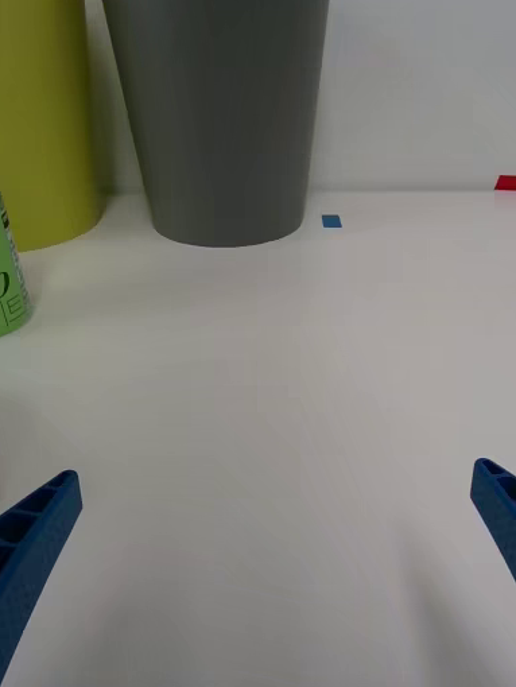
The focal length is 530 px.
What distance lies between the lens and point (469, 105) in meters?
0.582

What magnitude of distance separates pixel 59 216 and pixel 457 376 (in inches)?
14.89

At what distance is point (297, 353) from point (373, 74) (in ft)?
1.267

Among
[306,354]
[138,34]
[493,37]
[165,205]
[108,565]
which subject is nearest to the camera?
[108,565]

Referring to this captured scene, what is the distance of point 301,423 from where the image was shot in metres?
0.287

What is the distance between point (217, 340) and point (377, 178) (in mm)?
378

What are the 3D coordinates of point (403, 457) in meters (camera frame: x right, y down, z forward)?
(0.073, 0.057, 0.265)

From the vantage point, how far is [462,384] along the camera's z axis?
1.028 ft

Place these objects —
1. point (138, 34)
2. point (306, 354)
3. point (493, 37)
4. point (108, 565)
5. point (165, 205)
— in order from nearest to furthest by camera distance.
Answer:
1. point (108, 565)
2. point (306, 354)
3. point (138, 34)
4. point (165, 205)
5. point (493, 37)

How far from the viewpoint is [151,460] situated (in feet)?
0.874

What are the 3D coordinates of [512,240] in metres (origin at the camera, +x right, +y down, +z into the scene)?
(0.247, -0.100, 0.500)

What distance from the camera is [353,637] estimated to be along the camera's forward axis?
0.191 metres

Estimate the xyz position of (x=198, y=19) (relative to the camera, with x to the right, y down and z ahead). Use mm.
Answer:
(-43, -235, 375)

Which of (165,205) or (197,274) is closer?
(197,274)

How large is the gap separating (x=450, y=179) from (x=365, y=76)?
165mm

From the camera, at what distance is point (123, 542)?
227 millimetres

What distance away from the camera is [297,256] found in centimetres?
47.4

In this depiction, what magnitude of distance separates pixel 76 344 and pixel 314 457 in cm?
18.4

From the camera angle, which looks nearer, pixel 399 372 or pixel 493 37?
pixel 399 372

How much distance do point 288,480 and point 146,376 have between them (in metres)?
0.118

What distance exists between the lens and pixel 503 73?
56.2 cm

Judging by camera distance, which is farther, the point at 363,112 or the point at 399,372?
the point at 363,112

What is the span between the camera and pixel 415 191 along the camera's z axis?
0.629 metres
